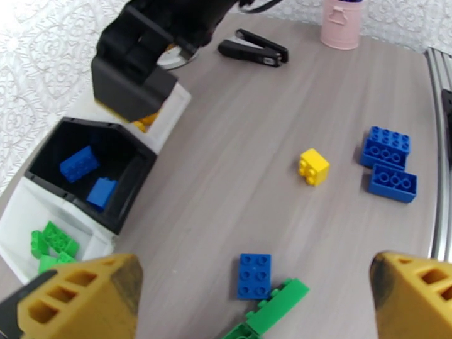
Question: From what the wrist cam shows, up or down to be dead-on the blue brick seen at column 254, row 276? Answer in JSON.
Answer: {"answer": "down"}

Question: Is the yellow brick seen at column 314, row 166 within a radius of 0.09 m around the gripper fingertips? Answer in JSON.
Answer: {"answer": false}

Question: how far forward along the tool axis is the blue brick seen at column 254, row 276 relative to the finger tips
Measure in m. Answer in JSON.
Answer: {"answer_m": 0.091}

